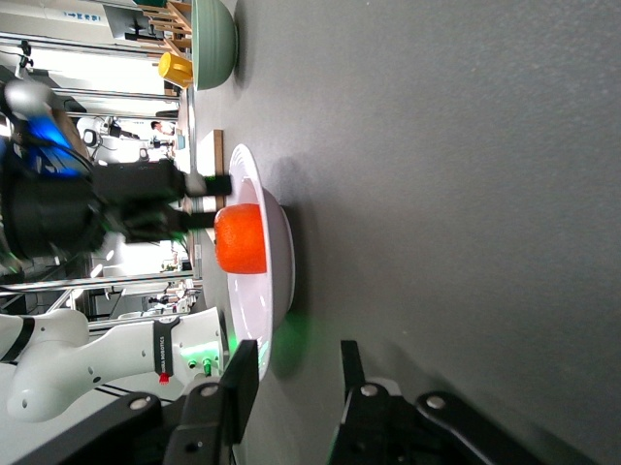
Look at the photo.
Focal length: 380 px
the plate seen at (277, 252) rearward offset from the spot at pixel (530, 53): 160 mm
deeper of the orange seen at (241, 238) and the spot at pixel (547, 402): the orange seen at (241, 238)
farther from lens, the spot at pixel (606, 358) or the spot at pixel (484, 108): the spot at pixel (484, 108)
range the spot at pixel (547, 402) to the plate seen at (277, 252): 188 mm
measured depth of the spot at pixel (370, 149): 189 mm
